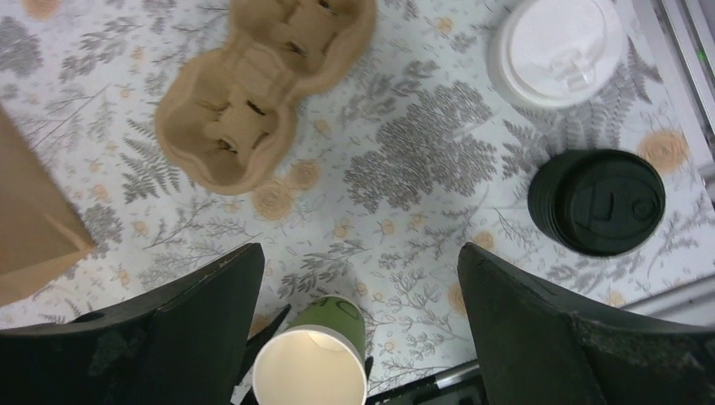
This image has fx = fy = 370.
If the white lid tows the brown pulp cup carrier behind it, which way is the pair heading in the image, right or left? Right.
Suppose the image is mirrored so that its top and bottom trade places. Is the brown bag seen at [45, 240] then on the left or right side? Left.
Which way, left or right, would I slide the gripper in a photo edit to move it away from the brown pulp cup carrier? Right.
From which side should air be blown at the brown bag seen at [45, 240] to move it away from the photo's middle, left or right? Right.
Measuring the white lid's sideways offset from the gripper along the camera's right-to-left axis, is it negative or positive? Negative.
